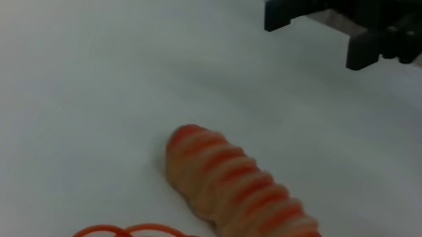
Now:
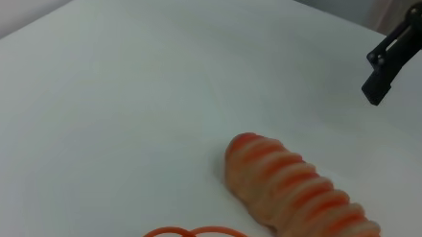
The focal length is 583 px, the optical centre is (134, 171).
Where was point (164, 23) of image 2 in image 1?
[109, 8]
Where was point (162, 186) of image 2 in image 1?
[100, 179]
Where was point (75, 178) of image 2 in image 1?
[7, 171]
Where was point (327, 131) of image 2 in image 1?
[270, 124]
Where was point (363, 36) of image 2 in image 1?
[309, 28]
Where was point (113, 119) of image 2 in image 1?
[51, 108]
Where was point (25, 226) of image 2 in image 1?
out of view
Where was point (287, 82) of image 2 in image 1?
[232, 72]
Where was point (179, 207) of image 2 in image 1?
[118, 201]
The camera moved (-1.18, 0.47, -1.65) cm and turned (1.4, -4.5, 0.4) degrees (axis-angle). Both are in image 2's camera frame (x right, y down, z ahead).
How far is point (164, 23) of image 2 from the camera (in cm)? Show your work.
In image 1: (109, 8)
Lens distortion: small
Corrected for the turn = (109, 8) rotated by (-1.4, 4.5, -0.4) degrees = (154, 23)
Disparity in x = 154 - 164 = -10 px
Pixels from centre = 154 - 134 = 20 px
Depth = (focal length * move right - pixels from centre * move ahead) / disparity = (583 * (-1.18) - 20 * (-1.65)) / (-10) = (-687.94 - (-33)) / (-10) = -654.94 / (-10) = 65.5 cm
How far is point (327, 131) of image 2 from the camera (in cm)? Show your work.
In image 1: (270, 124)
Lens distortion: small
Corrected for the turn = (270, 124) rotated by (-1.4, 4.5, -0.4) degrees = (319, 136)
Disparity in x = 319 - 327 = -8 px, too small to triangulate
Depth ~ 53.7 cm
